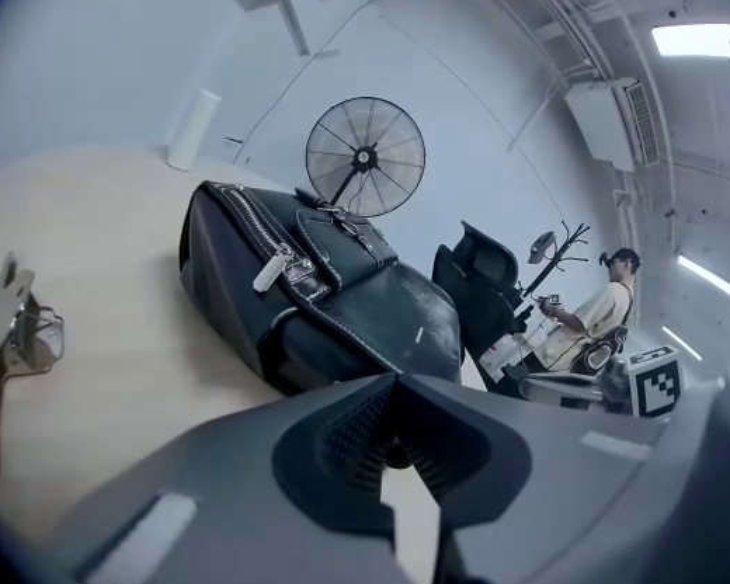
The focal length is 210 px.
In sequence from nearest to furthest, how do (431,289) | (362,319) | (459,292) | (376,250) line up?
1. (362,319)
2. (376,250)
3. (431,289)
4. (459,292)

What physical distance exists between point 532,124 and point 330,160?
1989 mm

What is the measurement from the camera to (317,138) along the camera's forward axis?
1.187 metres

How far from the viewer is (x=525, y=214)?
5.770ft

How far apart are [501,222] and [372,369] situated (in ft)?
7.384

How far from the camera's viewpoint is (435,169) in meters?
1.501

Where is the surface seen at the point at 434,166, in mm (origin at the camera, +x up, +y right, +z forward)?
(1027, 549, 1490)

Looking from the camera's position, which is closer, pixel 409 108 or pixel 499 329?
pixel 499 329

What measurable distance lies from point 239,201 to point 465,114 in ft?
6.607

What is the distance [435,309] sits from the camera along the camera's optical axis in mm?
296

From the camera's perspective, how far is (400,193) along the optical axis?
1.419 m

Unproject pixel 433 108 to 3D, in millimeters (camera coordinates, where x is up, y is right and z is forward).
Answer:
(1435, 497, 1257)

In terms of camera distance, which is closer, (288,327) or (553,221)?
(288,327)

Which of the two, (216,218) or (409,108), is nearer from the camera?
(216,218)

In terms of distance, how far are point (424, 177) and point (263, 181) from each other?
138.6 centimetres

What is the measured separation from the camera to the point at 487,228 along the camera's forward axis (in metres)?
1.795

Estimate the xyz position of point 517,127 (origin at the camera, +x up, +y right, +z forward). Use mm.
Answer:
(1541, 1389, 1330)

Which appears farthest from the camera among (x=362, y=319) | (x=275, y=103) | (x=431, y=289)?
(x=275, y=103)

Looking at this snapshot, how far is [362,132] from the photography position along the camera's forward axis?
1.168 meters

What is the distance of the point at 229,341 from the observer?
176mm

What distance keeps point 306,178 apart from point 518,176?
1.955 m

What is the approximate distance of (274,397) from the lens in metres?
0.176

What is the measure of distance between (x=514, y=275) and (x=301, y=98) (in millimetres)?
1701
